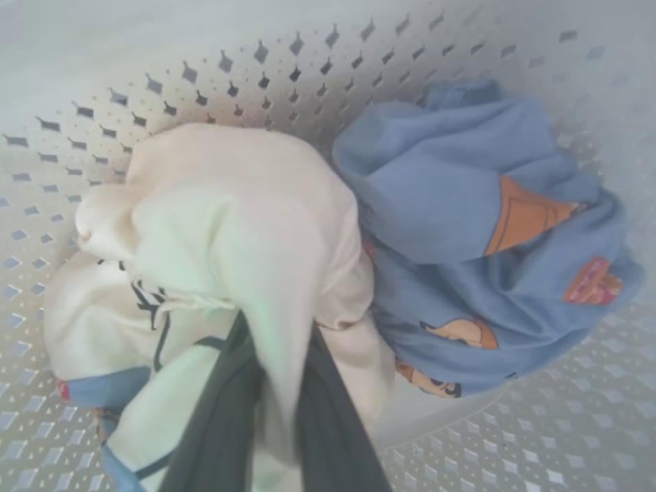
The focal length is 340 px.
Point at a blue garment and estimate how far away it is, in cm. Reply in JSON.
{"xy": [462, 273], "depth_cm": 13.2}
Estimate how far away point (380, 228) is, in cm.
13.8
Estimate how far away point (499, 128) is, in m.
0.115
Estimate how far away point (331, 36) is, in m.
0.109
